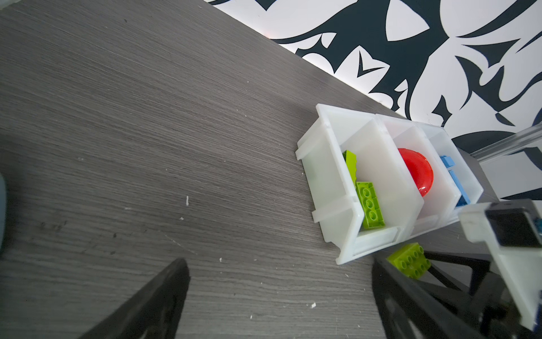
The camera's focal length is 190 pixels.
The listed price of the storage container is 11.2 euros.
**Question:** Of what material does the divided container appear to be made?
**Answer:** White plastic

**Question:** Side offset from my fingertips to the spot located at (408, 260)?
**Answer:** 6.7 inches right to line up with the spot located at (408, 260).

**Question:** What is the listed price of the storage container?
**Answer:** The listed price of the storage container is 11.2 euros.

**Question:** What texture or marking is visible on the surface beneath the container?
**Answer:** The surface displays fine, streaked lines resembling wood grain.

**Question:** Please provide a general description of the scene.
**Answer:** A white, divided container rests on a dark grey surface and holds green, red and blue items in separate compartments. Dark gripper parts are visible along the lower edge, with a green toy brick near those at the lower right. A boldly patterned surface in black and white fills the upper right corner.

